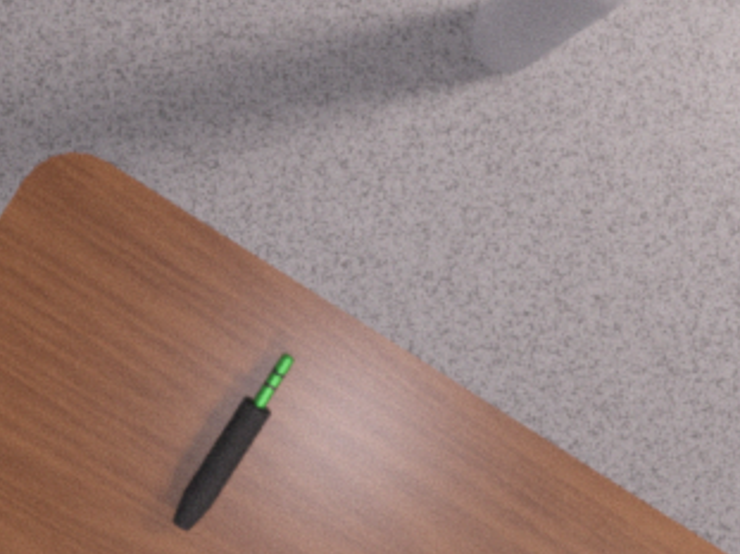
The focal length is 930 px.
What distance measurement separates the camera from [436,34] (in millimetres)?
1093

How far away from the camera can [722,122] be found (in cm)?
110.5

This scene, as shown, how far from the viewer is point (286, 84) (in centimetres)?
109.9

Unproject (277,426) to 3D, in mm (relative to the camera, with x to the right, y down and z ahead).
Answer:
(-22, 36, 231)

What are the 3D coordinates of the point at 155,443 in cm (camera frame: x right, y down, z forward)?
(-5.1, 4.0, 23.1)

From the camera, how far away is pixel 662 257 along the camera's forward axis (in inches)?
44.22

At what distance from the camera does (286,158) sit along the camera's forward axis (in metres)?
1.108

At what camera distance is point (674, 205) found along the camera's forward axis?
43.95 inches

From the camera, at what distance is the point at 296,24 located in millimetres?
1091

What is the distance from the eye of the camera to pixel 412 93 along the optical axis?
3.610 ft
